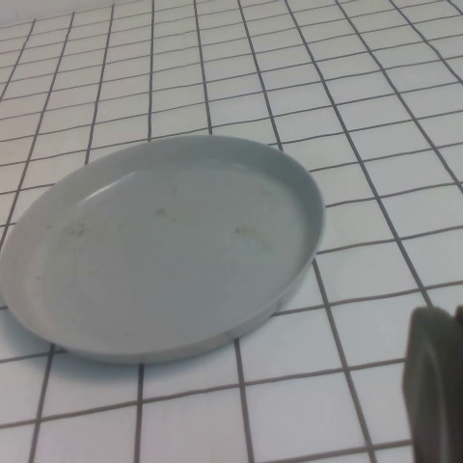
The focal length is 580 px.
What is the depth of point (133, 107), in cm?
54.1
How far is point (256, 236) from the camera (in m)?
0.361
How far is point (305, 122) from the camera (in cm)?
46.2
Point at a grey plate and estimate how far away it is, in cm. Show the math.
Position in the image: (166, 242)
Edges: (5, 304), (321, 198)
Apparent span = sqrt((321 - 5)**2 + (304 - 198)**2) = 333 px
Physical span ~ 19.4 cm
Depth = focal length * physical span / apparent span = 580 * 19.4 / 333 = 33.8 cm
